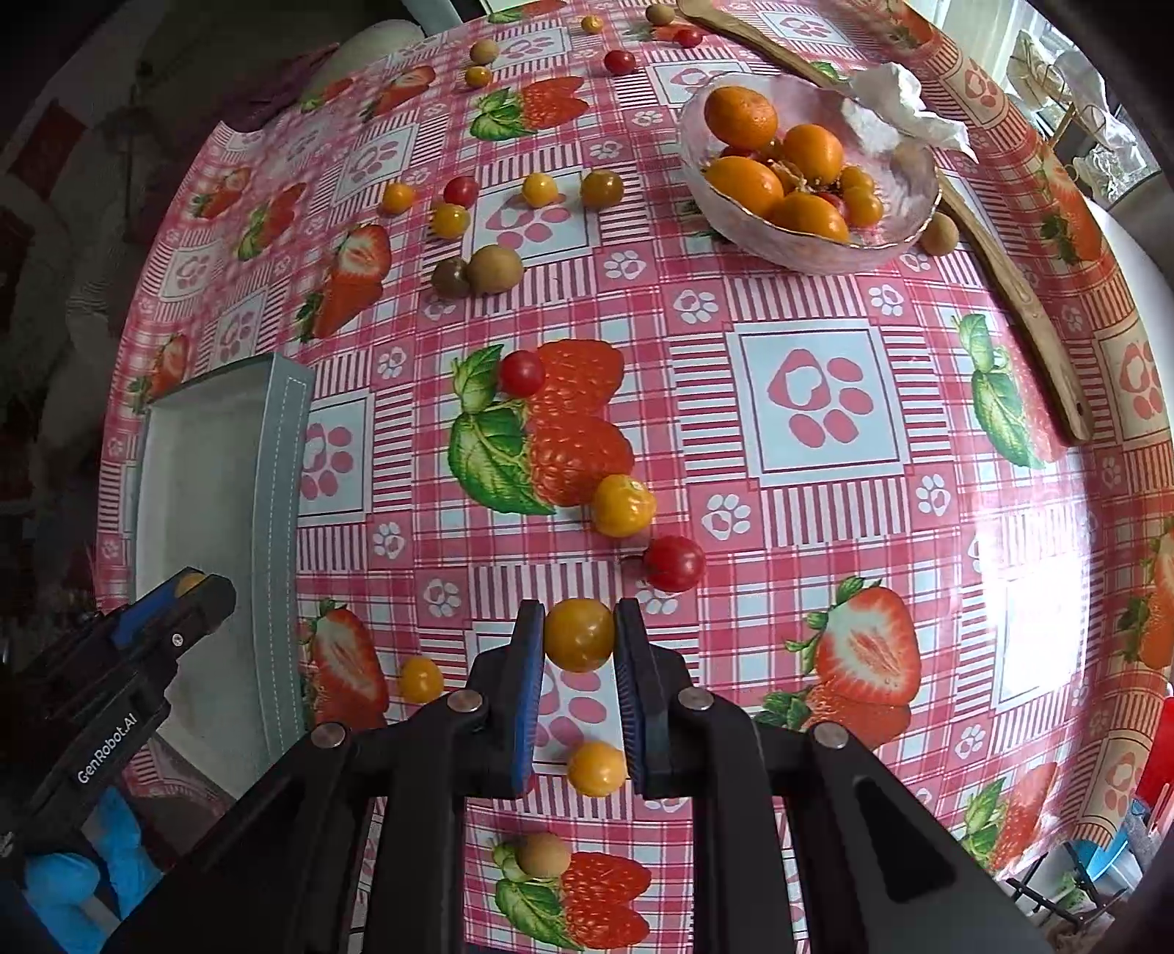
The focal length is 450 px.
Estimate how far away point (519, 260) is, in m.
0.194
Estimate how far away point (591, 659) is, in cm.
11.3
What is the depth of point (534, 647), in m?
0.095
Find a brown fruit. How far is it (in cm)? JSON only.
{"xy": [495, 269], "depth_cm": 19.0}
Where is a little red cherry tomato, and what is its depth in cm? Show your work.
Location: (519, 372)
Endpoints: (521, 350), (521, 397)
Size in pixels = 397 - 350 = 47 px
Physical size ≈ 2.0 cm
Distance = focal length · physical size / size in pixels = 450 · 2.0 / 47 = 19.1 cm
